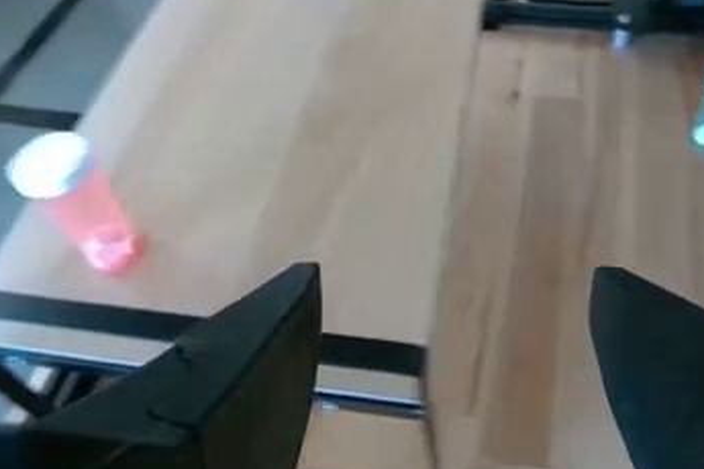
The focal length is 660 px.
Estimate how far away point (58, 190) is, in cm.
23.8
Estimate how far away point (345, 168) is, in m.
0.305
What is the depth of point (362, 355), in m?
0.211
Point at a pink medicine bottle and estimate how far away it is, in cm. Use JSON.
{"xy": [58, 178], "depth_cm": 23.7}
